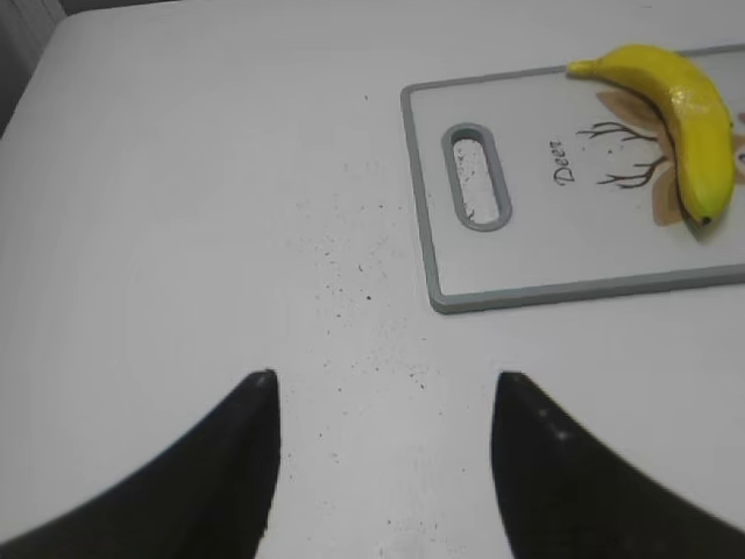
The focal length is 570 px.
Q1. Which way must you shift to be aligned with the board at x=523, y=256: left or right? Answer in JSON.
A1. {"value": "right"}

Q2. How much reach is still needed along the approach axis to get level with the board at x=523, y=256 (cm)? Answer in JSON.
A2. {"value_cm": 26}

